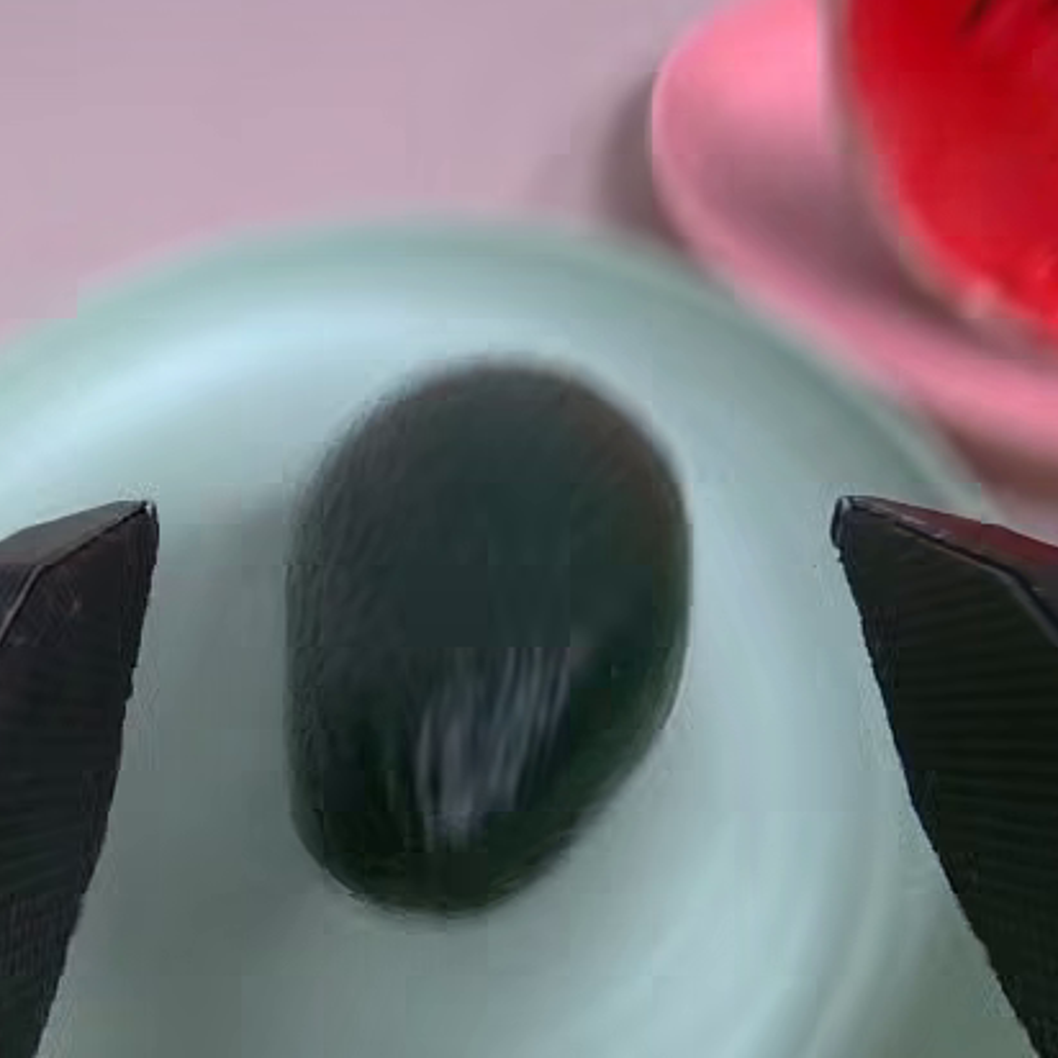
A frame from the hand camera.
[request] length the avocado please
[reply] That's around 7.3 cm.
